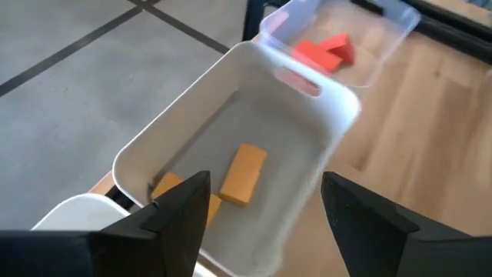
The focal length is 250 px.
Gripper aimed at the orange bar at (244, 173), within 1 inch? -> nope
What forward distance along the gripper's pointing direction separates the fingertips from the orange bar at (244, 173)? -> 5.3 inches ahead.
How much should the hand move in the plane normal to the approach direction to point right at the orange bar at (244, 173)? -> It's 0.6 inches left and 2.5 inches down.
